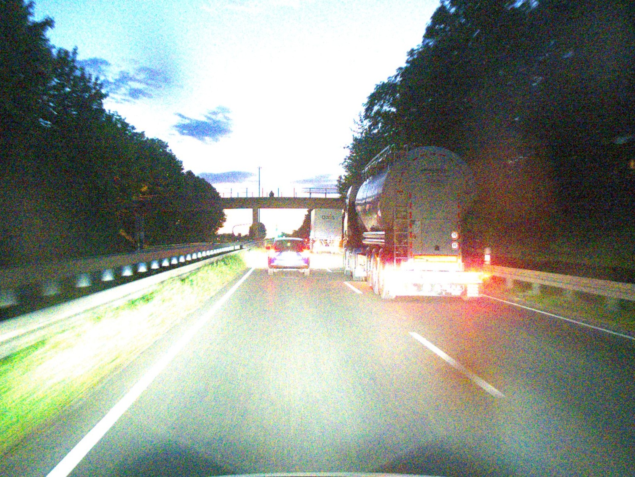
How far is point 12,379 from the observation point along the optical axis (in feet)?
15.9

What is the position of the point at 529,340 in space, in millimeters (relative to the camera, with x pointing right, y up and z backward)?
(3186, -1453, -9747)

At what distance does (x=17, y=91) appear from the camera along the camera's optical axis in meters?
30.2

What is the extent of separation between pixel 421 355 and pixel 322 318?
3.74 metres

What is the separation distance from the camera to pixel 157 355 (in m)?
8.01

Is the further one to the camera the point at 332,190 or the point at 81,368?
the point at 332,190

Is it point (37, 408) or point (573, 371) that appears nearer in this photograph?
point (37, 408)

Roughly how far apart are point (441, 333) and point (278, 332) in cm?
260

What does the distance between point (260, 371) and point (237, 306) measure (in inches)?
258

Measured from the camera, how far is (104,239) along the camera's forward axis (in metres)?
62.3

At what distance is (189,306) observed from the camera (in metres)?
12.9

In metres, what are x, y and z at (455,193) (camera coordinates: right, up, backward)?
(3.31, 1.02, -15.54)

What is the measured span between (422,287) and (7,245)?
33584mm

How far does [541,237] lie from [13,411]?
25015 mm

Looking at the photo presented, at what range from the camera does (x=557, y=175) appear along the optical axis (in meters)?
24.9

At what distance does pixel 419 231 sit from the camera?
15400 mm

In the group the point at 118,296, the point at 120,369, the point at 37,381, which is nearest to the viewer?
the point at 37,381

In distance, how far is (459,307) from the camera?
1471cm

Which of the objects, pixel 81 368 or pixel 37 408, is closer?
pixel 37 408

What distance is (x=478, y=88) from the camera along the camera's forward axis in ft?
84.7

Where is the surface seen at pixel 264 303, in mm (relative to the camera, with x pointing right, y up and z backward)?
(-1192, -1388, -14350)

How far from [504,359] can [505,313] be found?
540 centimetres

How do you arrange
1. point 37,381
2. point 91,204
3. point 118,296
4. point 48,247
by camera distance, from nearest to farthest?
point 37,381, point 118,296, point 48,247, point 91,204
